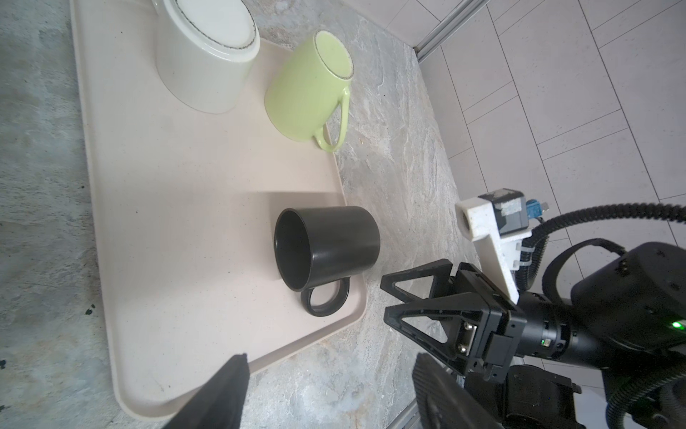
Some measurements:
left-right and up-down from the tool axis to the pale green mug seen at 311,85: Left: 19mm, up: 102mm.
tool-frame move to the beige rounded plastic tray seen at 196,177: Left: 137mm, up: 20mm, forward: 186mm.
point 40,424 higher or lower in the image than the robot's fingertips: Lower.
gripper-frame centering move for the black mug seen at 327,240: Left: 1mm, down: 27mm.
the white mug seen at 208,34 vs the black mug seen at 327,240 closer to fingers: The black mug.
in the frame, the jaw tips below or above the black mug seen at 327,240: Below.
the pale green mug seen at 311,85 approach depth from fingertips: 249mm.
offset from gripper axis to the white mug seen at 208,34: Left: 101mm, up: 135mm.
